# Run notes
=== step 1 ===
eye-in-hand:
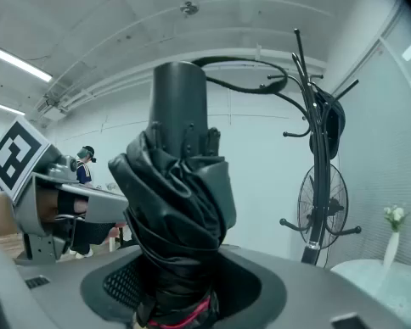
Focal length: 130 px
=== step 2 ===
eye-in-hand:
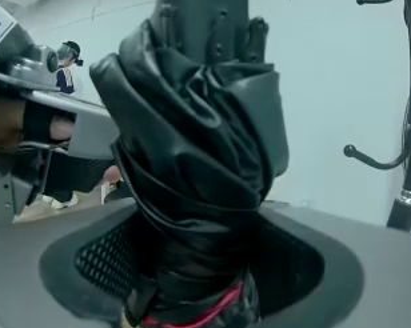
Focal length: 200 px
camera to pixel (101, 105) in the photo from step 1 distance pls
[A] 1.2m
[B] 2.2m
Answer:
B
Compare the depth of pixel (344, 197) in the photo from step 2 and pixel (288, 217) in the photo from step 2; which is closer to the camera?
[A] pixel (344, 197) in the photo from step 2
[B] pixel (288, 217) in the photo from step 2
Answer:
B
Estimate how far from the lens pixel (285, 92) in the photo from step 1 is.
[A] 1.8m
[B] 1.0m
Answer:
A
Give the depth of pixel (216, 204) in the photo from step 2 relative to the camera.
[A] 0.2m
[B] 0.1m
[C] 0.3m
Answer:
B
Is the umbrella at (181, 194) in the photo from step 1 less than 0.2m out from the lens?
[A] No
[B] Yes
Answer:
B
